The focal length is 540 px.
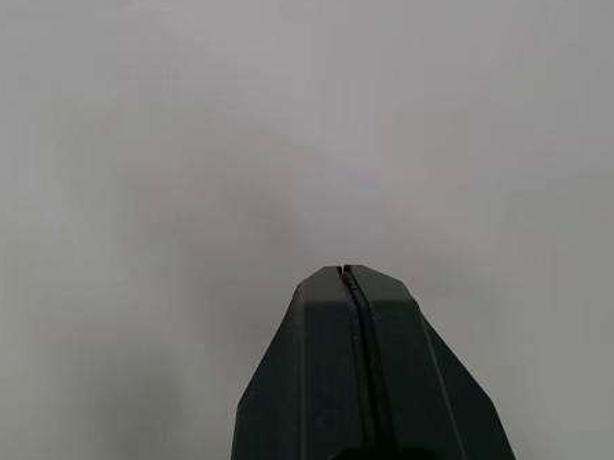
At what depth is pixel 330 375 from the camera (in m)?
0.063

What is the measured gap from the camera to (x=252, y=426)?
0.063 metres

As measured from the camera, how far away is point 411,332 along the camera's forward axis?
0.227 ft

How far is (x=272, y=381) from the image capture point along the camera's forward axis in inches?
2.61

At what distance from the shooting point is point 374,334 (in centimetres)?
6.8

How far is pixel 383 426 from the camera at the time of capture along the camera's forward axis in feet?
0.190

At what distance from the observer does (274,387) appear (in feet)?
0.214
